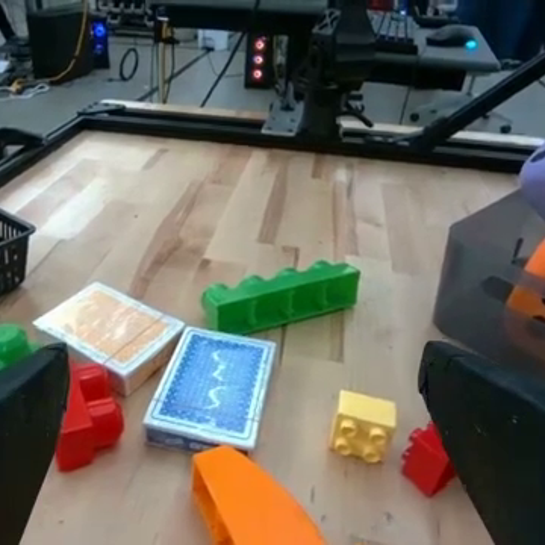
Operator: how much distance between gripper fingers and the green block @ (252, 308)
Robot: Around 25.4 centimeters, I'd say.
Operator: tool tip to the red block @ (90, 432), distance please
Robot: Close to 18.4 centimeters.
Operator: Tell me the sideways offset of the yellow block @ (362, 429) relative to the end effector.
Robot: It comes to 7.7 centimeters to the right.
Operator: What is the depth gap between the gripper fingertips and the orange block @ (252, 513), along the approach direction only?
Robot: Around 7.5 centimeters forward.
Operator: to reach the orange block @ (252, 513) do the jaws go right? Answer yes or no.
Robot: Yes.
Operator: State the up/down offset of the orange block @ (252, 513) from the gripper's pointing line in the gripper's frame.
Robot: I'd say 12.1 centimeters down.
Operator: How far is the yellow block @ (362, 429) from where the picture was taken?
Robot: Its depth is about 27.2 centimeters.
